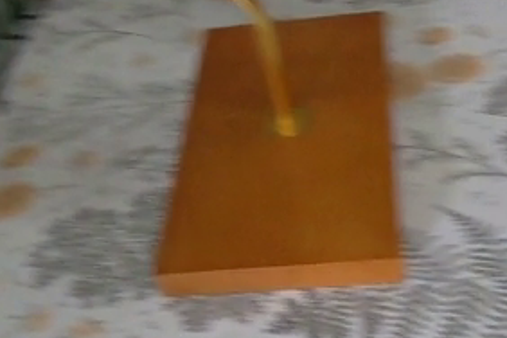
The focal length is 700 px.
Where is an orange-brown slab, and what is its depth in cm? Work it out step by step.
Position in the image: (270, 211)
Opposite edges: (180, 163), (390, 147)
Size in pixels = √((390 - 180)² + (163 - 147)²) = 211 px
True size ≈ 11.5 cm
Distance = focal length × true size / size in pixels = 700 × 11.5 / 211 = 38.2 cm
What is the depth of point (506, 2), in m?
0.48
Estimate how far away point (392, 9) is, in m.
0.49
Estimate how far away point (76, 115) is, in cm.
45.7
